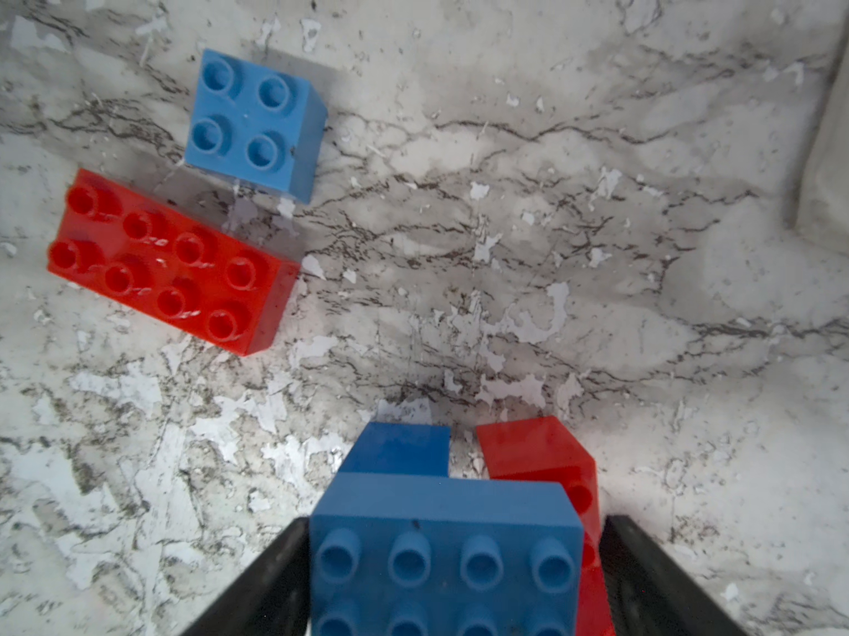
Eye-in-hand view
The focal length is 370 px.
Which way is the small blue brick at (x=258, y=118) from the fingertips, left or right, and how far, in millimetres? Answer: Left: 60 millimetres.
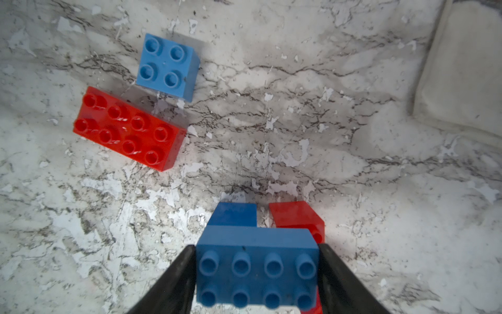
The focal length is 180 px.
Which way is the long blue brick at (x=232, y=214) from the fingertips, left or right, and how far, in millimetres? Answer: Left: 14 millimetres.
